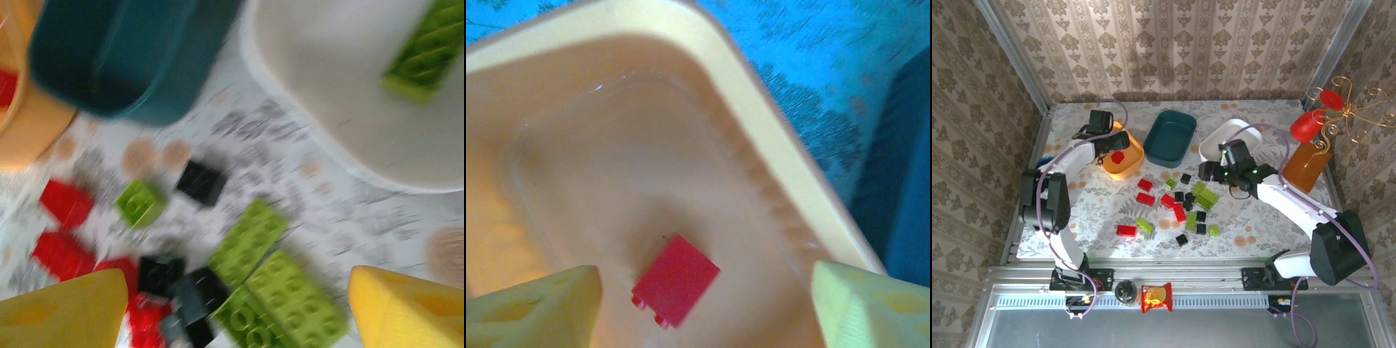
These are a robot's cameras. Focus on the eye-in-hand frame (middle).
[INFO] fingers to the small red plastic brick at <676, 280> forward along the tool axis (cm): 4.2
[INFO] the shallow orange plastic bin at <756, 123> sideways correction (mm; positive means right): 28
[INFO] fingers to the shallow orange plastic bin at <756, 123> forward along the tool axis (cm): 8.1
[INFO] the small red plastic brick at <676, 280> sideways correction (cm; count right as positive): -1.5
